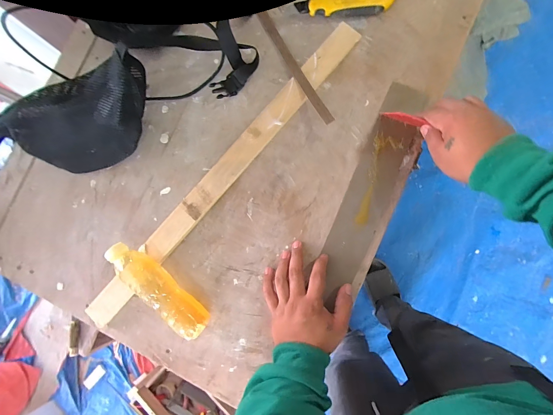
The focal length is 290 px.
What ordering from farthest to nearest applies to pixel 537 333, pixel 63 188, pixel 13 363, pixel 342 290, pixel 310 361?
pixel 13 363 > pixel 537 333 > pixel 63 188 > pixel 342 290 > pixel 310 361

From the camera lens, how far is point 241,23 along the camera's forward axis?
0.50 metres

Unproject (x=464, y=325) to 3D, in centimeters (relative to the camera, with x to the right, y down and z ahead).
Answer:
(71.0, 44.4, 107.8)

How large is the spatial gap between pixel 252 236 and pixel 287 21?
370 millimetres

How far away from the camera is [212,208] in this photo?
1.542 feet

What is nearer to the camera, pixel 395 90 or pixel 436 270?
pixel 395 90

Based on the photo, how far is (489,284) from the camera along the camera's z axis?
109.2 cm

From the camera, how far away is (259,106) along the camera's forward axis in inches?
19.05

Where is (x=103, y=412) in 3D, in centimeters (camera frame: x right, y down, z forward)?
(-72.8, 86.2, 120.3)

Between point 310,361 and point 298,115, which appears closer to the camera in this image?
point 310,361

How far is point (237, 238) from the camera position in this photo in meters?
0.46

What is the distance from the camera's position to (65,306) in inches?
19.16

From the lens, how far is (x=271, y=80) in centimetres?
48.2

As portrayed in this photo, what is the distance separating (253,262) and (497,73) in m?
1.35

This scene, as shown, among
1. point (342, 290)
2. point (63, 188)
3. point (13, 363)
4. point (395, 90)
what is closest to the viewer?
point (342, 290)

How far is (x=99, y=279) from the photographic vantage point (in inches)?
18.96

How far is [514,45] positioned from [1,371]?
2.57 meters

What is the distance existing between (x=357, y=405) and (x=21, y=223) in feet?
2.22

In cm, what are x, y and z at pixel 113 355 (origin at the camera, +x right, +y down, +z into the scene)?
(-69.0, 62.8, 121.1)

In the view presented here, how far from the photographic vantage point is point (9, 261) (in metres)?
0.50

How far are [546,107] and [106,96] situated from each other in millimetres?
1542

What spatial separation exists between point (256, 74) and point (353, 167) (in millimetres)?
227

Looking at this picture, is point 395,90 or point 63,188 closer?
point 395,90
